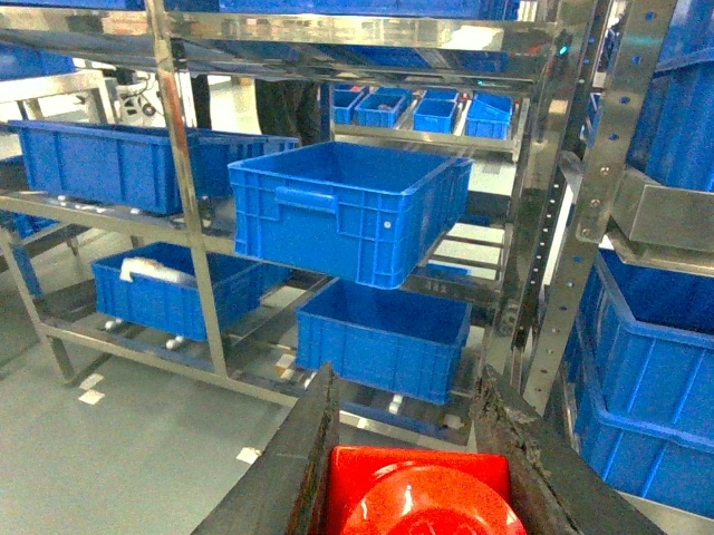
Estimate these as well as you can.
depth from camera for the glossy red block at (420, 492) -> 7.0 cm
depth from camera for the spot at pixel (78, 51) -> 113.3 cm
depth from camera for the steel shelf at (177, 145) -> 86.3 cm
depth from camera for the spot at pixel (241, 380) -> 115.4 cm
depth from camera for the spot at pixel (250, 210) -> 76.5 cm
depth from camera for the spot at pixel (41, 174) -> 111.7 cm
